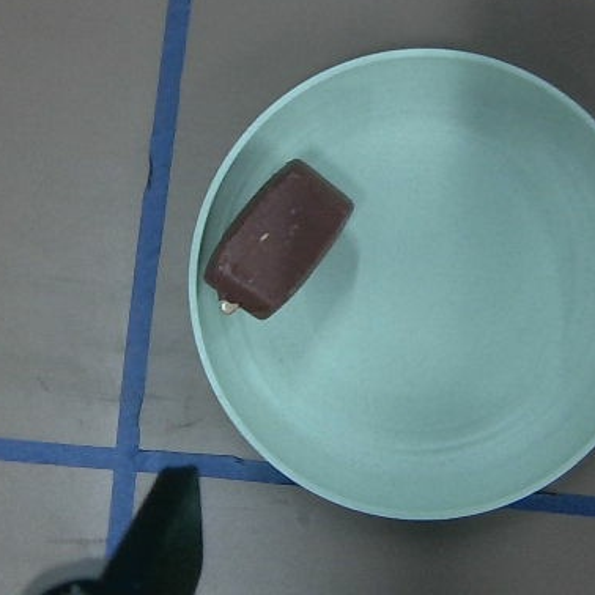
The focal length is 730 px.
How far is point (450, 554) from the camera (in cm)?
33.7
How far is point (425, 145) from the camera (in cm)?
32.6
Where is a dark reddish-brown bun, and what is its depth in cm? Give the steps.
Location: (274, 236)
Edges: (228, 304), (325, 178)
Size in pixels = sqrt((325 - 228)^2 + (304 - 178)^2) = 159 px
Physical size ≈ 6.3 cm
Distance from the camera = focal length * physical size / size in pixels = 730 * 6.3 / 159 = 28.9 cm
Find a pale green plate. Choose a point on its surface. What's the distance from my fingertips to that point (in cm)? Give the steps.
Where the fingertips would meet: pixel (417, 481), depth ≈ 16.0 cm
Pale green plate: pixel (484, 361), depth ≈ 33.2 cm
Forward = object depth - fingertip depth = 33.2 - 16.0 = 17.2 cm
Right of the fingertips ≈ 4.3 cm
Down from the fingertips ≈ 0.8 cm
Straight-line distance = sqrt(forward^2 + right^2 + down^2) = sqrt(17.2^2 + 4.3^2 + 0.8^2) = 17.7 cm
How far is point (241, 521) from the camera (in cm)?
33.1
